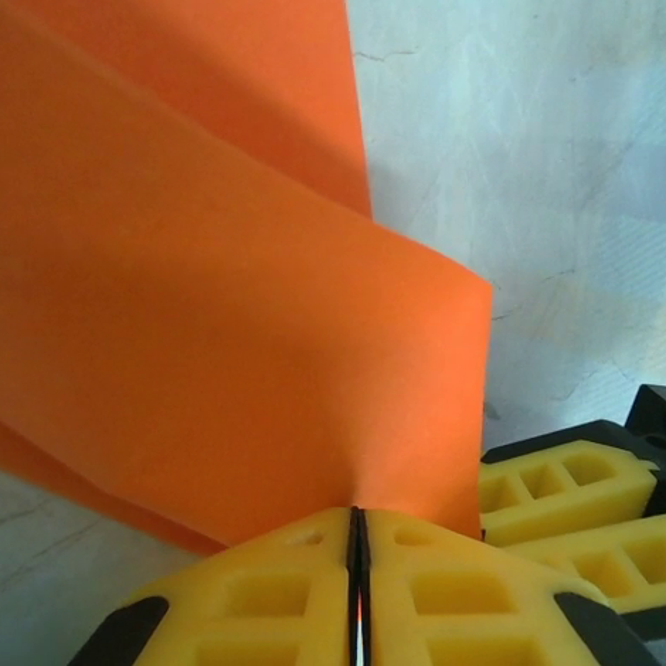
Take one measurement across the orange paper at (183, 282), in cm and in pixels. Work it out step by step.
True size ≈ 4.4 cm
Opposite edges: (63, 492), (253, 160)
Size in the image = √((253 − 63)² + (492 − 160)²) = 383 px
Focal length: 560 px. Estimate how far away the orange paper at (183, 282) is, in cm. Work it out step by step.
Distance from the camera = focal length × true size / size in the image = 560 × 4.4 / 383 = 6.4 cm
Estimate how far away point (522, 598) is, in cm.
6.3
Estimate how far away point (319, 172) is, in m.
0.081
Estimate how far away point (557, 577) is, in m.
0.067
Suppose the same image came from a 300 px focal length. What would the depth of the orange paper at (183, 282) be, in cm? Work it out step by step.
Distance from the camera = focal length × true size / size in the image = 300 × 4.4 / 383 = 3.4 cm
